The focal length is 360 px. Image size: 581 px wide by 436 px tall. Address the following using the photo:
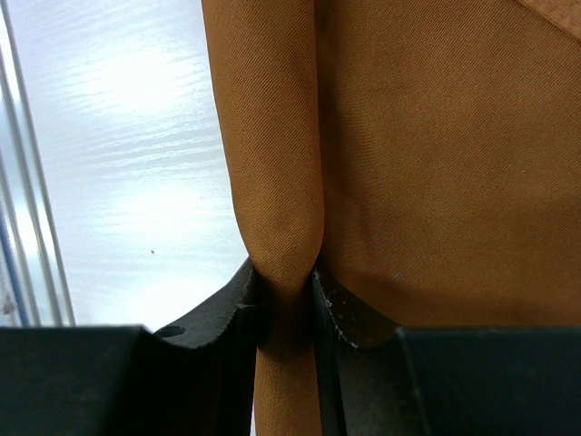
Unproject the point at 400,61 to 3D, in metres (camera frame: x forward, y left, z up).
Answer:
(0.119, -0.038, 0.053)

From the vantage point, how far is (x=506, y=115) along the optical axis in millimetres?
111

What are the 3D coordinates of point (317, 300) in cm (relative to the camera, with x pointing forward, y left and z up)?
(11.2, -0.9, -2.6)

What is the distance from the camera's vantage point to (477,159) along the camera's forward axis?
115 millimetres

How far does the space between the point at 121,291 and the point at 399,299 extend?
0.168m

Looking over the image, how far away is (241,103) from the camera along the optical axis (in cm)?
11.6

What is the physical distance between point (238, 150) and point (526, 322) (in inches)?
4.44

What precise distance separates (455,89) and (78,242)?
0.228 m

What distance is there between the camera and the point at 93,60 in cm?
18.7

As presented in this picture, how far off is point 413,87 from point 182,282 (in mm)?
145

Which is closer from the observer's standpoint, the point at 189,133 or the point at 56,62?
the point at 189,133

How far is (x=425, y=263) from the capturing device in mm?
128

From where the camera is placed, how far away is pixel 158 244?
0.194 metres

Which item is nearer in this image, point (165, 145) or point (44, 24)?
point (165, 145)

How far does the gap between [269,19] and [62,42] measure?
0.151 metres

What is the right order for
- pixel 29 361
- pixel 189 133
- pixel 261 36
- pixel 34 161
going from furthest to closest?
pixel 34 161 → pixel 189 133 → pixel 261 36 → pixel 29 361

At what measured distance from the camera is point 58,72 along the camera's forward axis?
0.662 ft

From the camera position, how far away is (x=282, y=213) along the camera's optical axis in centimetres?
11.9

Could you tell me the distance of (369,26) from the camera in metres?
0.120

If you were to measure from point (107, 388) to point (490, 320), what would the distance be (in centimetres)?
12.9

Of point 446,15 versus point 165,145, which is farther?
point 165,145

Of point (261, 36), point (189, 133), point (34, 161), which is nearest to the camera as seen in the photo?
point (261, 36)

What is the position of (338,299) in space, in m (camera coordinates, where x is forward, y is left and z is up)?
(0.096, -0.013, -0.022)
